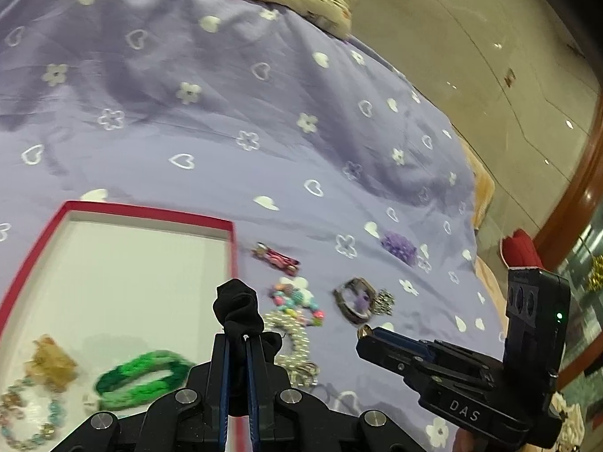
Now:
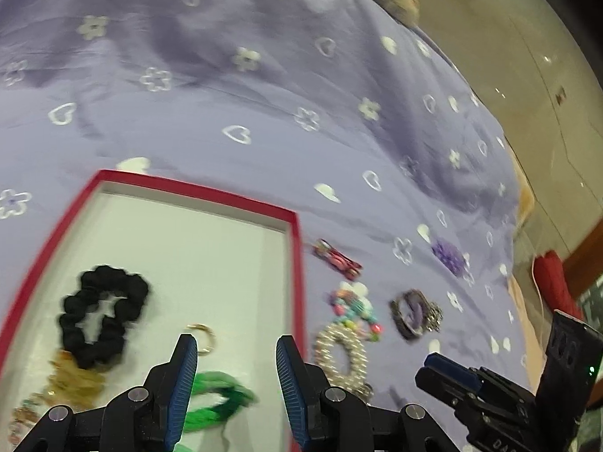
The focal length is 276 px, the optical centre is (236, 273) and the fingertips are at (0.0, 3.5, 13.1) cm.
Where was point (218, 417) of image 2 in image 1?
[167, 386]
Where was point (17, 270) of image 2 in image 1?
[1, 285]
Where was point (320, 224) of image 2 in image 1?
[258, 230]
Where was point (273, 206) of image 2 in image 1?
[213, 218]
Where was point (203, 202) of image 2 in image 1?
[153, 221]
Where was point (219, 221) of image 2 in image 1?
[166, 236]
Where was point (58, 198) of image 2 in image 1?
[32, 226]
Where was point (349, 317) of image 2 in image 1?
[288, 306]
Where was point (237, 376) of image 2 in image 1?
[184, 355]
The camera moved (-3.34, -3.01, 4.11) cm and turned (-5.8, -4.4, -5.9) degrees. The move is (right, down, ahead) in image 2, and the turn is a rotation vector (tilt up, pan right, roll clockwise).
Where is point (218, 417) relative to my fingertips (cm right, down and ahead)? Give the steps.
Same point in image 1: (167, 386)
Lens distortion: significant, but it mostly cancels in the depth
Corrected for the turn = (167, 386) rotated by (5.8, 4.4, 5.9) degrees = (182, 347)
Shift in y = 347 - 417 = -70 px
Pixels from centre = 347 - 273 = 74 px
Depth = (focal length * move down - pixels from centre * move ahead) / shift = (276 * (-3.01) - 74 * 4.11) / (-70) = (-830.76 - 304.14) / (-70) = -1134.9 / (-70) = 16.2 cm
Right of the camera: about -1.2 cm
Down from the camera: about 9.4 cm
From the fingertips = (right, down, depth) - fingertips = (-1.2, 9.4, 16.2) - (0.0, 3.5, 13.1) = (-1.2, 5.9, 3.1) cm
Is that point where the fingertips would close? no
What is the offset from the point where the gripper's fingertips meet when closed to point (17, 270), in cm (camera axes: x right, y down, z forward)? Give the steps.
Same point in image 1: (1, 285)
Lens distortion: too large to triangulate
Depth by eye: about 17.5 cm
Right of the camera: about -18.1 cm
Down from the camera: about -0.3 cm
From the fingertips = (right, down, depth) - fingertips = (-18.1, -0.3, 17.5) - (0.0, 3.5, 13.1) = (-18.1, -3.8, 4.4) cm
Is that point where the fingertips would close? no
